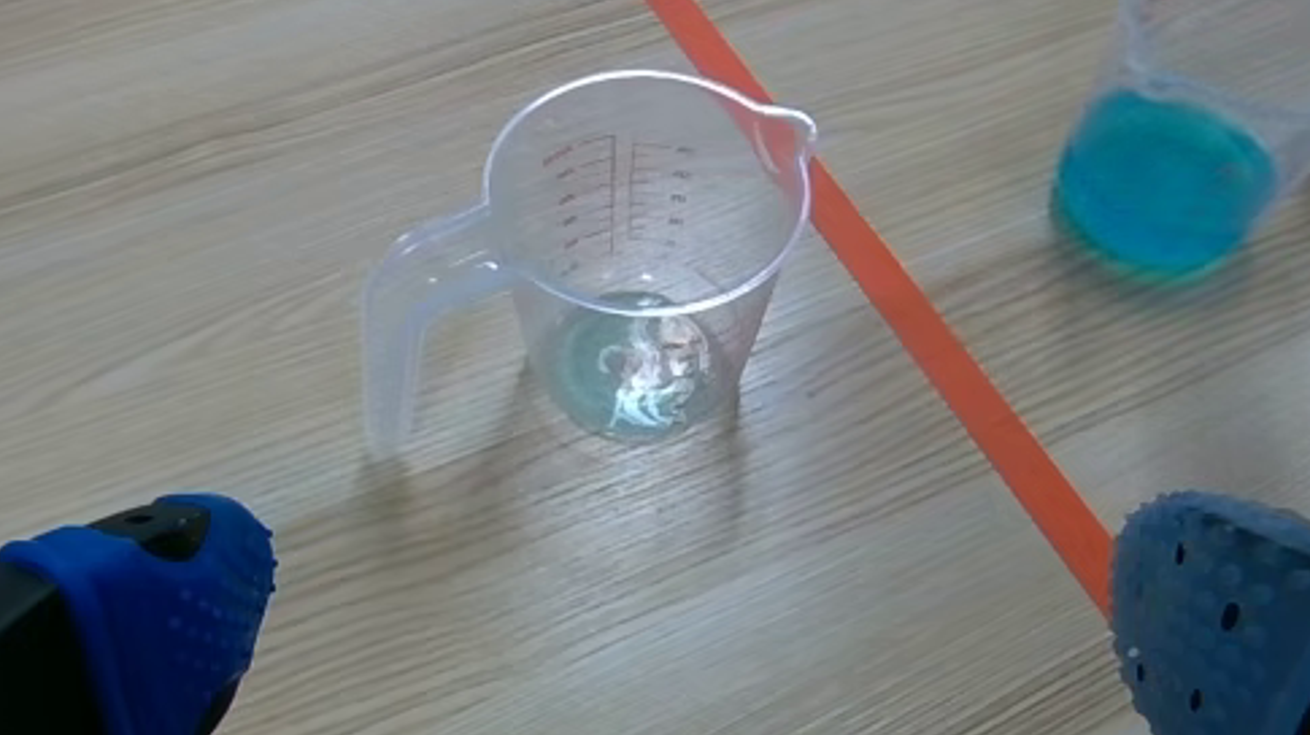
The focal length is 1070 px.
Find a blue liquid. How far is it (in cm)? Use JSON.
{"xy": [1168, 185], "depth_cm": 37.6}
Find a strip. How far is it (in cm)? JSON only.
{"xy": [962, 382], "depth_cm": 38.4}
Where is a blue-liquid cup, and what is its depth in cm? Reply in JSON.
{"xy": [1257, 49], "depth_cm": 39.2}
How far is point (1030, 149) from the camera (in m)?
0.442
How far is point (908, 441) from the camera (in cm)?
37.4
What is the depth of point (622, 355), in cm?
32.3
